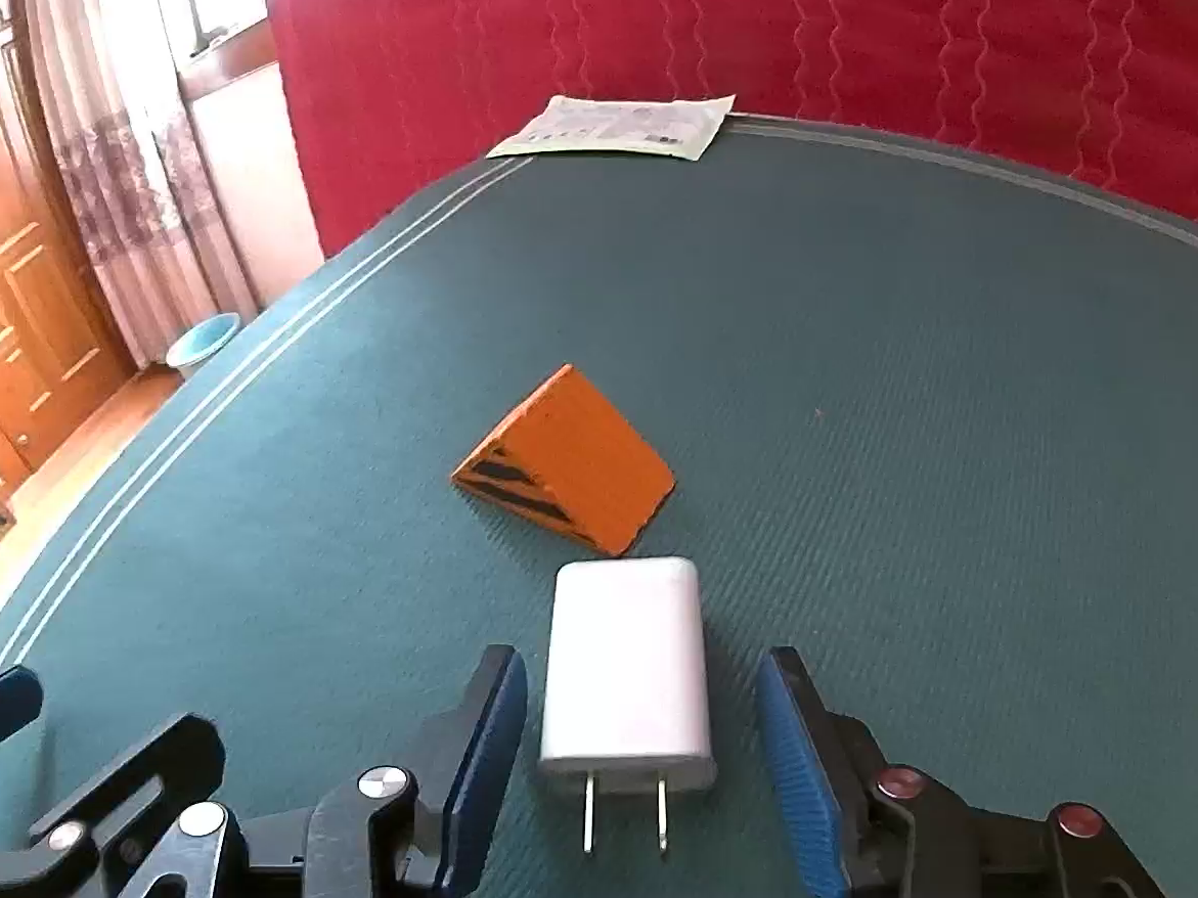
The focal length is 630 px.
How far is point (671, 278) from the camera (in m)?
0.238
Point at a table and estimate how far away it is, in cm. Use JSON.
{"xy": [994, 377], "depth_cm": 18.5}
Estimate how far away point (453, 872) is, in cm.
6.6
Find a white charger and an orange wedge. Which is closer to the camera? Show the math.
White charger: pixel (631, 669), depth ≈ 11.1 cm
Orange wedge: pixel (570, 459), depth ≈ 15.4 cm
Compare the depths: 11.1 < 15.4
Closer: white charger
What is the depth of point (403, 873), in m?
0.064
